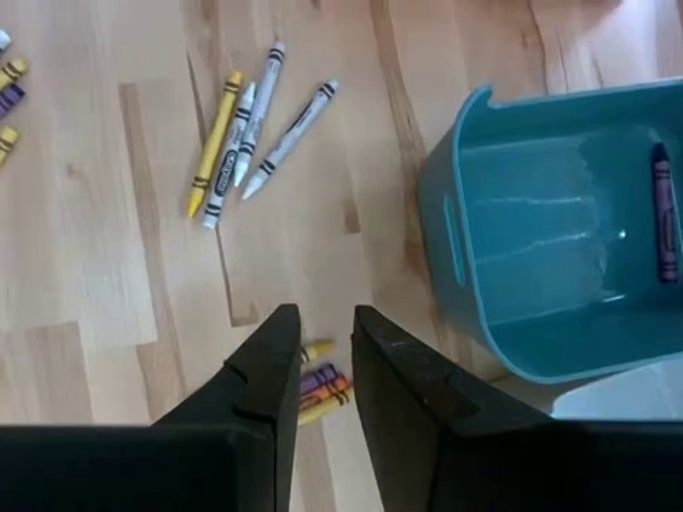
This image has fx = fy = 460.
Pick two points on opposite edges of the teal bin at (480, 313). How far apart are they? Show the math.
Actual size ≈ 14.9 cm
Edges: (579, 93), (610, 372)
Size in pixels = √((610 − 579)² + (372 − 93)²) = 281 px
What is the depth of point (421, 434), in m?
0.067
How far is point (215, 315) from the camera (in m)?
0.276
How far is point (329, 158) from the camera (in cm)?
28.8
